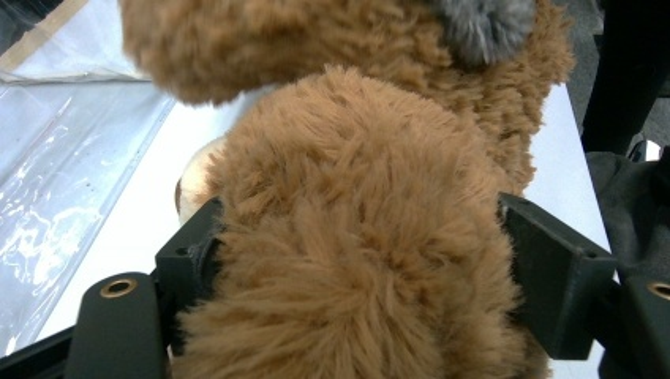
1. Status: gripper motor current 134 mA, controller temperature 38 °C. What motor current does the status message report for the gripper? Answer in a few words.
134 mA
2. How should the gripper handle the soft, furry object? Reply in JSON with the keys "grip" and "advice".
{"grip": "gentle but secure", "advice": "Close until the soft filling compresses a little, then lift slowly and avoid pulling on the fur."}
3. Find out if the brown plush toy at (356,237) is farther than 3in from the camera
No.
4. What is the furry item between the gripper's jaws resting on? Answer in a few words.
A flat white surface
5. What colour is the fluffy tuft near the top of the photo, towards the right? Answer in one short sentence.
The fluffy tuft is grey.
